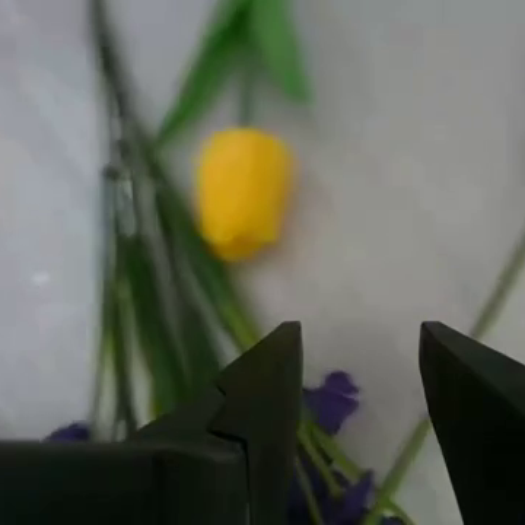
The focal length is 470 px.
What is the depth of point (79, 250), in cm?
18.7
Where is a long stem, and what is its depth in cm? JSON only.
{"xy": [512, 271], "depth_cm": 17.6}
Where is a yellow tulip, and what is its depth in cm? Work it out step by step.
Pixel: (247, 161)
Edges: (245, 129), (245, 258)
Apparent size = 258 - 129 = 129 px
Actual size: about 4.6 cm
Depth = focal length * actual size / apparent size = 470 * 4.6 / 129 = 16.8 cm
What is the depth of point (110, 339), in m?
0.170
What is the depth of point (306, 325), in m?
0.176
